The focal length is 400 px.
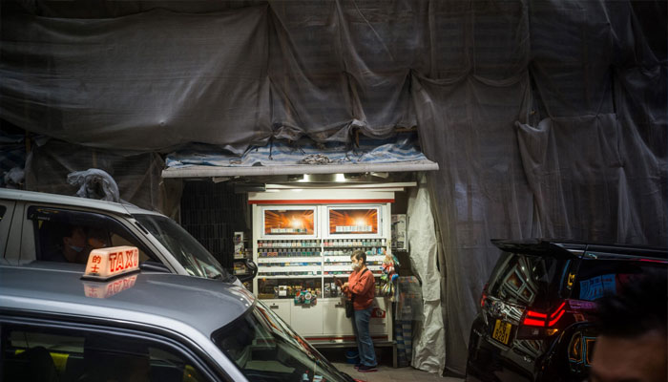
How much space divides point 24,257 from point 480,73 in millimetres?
6174

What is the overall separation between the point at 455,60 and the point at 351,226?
3267 millimetres

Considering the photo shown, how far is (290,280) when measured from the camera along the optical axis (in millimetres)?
7309

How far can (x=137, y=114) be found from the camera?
5.86 meters

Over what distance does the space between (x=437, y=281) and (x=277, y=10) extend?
4.80 m

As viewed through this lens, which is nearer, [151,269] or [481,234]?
[151,269]

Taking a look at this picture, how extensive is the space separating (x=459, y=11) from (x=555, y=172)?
285 cm

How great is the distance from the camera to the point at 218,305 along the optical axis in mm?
1965

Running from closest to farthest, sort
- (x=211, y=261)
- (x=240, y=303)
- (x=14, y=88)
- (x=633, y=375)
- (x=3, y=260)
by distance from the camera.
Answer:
(x=633, y=375)
(x=240, y=303)
(x=3, y=260)
(x=211, y=261)
(x=14, y=88)

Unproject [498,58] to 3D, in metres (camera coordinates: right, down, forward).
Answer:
(2.54, -2.04, 6.20)

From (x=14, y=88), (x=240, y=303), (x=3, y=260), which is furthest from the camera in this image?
(x=14, y=88)

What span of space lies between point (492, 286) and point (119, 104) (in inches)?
218

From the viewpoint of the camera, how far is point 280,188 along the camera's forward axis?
277 inches

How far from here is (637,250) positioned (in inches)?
136

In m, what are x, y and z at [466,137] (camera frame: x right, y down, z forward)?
(2.04, -0.82, 6.20)

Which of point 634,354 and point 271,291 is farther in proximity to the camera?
point 271,291

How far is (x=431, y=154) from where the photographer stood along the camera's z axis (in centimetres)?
615

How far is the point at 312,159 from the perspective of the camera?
6.12 meters

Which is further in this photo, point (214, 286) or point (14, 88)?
point (14, 88)

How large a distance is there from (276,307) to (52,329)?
5624mm

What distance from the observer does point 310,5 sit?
5980 millimetres

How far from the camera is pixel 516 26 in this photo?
20.1ft

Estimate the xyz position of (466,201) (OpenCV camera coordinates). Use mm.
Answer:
(2013, 153, 6113)
